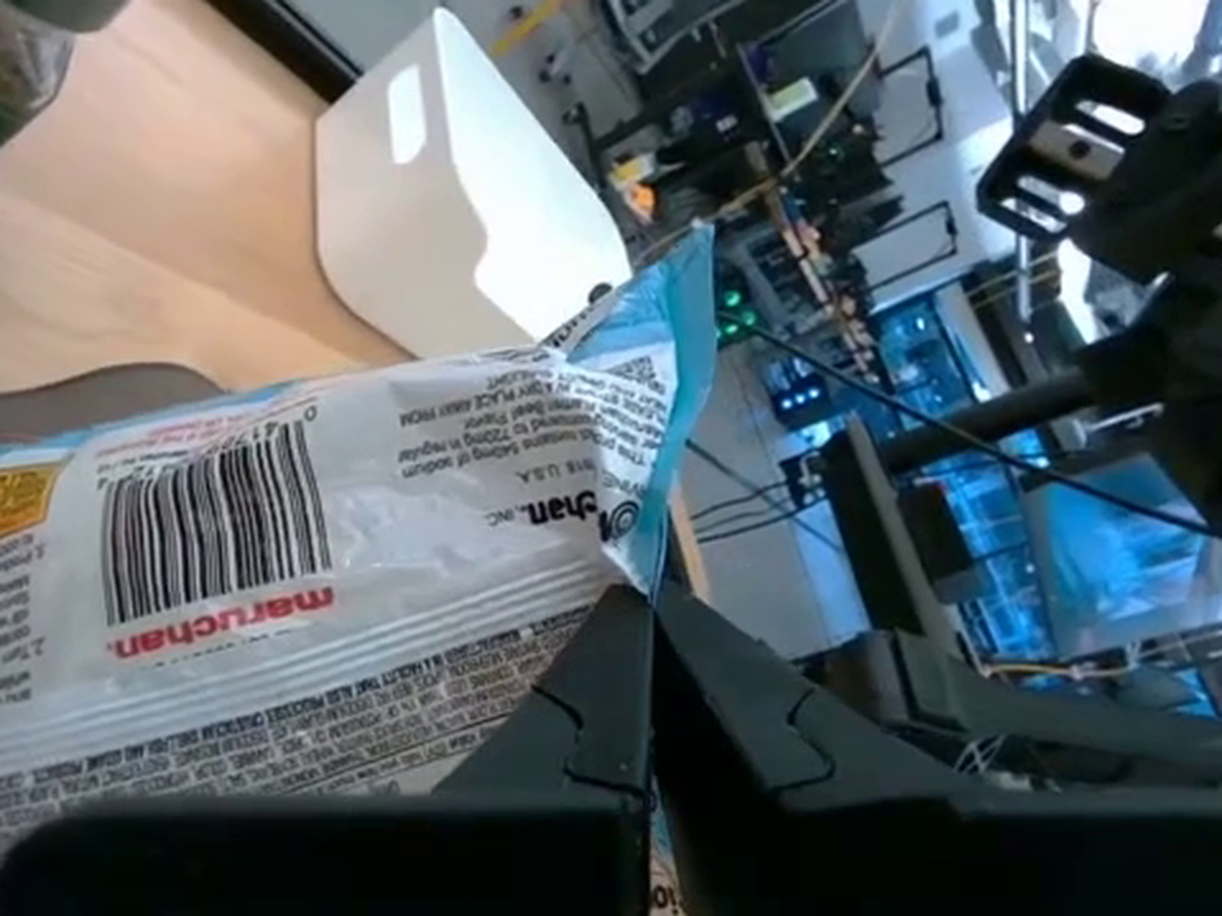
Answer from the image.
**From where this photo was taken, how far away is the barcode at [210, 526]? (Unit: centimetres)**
10.9

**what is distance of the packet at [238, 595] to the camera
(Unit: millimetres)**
106

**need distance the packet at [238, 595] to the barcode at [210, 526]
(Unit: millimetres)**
11

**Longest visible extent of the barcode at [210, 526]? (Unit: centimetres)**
2.9

